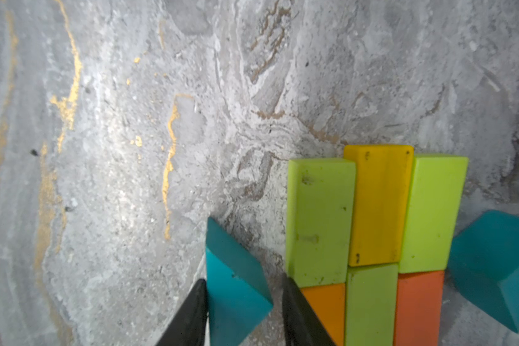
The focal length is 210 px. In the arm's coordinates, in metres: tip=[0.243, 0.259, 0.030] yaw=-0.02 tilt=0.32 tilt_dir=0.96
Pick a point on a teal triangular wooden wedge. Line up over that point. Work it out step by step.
Teal triangular wooden wedge: at (235, 289)
Going straight down, the gripper lands at: (248, 291)
Gap right in the picture: about -0.007 m
Gap up in the picture: about 0.008 m
Picture right, in the arm's axes = (cos(yaw), sin(yaw)) = (cos(-0.02), sin(-0.02)) = (1.000, -0.020)
Picture up, in the arm's axes = (-sin(yaw), cos(yaw)) = (0.020, 1.000)
Move = gap right * picture right + gap up * picture up = -0.007 * (1.000, -0.020) + 0.008 * (0.020, 1.000) = (-0.007, 0.008) m
Goal = tip + move = (0.243, 0.259) + (-0.007, 0.008) = (0.236, 0.267) m
Length of the move = sqrt((-0.007)^2 + 0.008^2) = 0.011 m
Lined up to begin with (within 0.02 m)? 0.011 < 0.02, so yes
